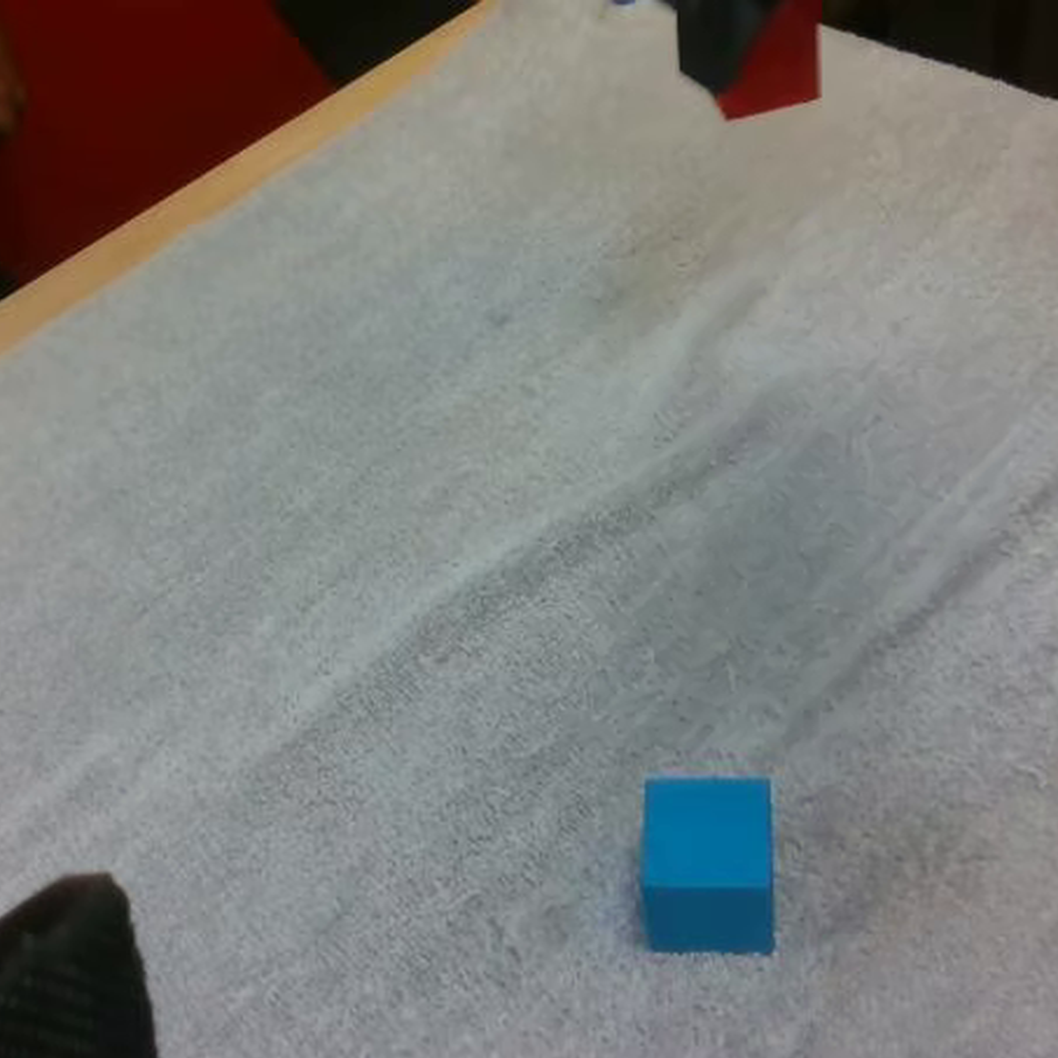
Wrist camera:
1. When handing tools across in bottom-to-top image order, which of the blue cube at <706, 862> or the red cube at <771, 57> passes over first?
the blue cube
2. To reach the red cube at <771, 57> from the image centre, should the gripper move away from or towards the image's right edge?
towards
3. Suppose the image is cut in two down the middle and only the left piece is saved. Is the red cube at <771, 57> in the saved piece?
no
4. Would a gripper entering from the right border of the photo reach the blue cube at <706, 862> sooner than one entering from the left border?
yes
